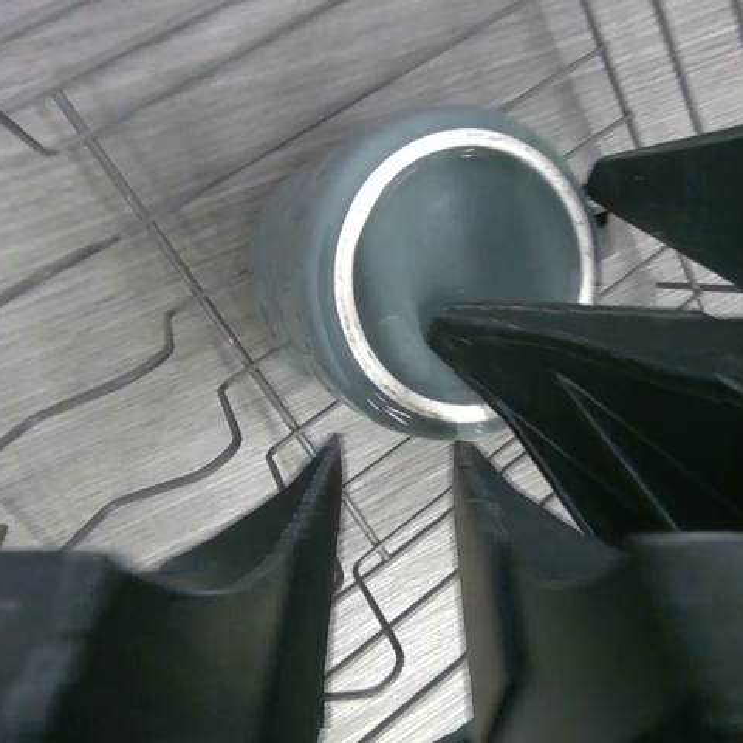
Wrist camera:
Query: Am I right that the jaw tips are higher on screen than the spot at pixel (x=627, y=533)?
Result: yes
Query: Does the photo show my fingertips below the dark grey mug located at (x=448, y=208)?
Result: yes
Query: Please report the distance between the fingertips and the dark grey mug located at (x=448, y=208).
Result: ~2.3in
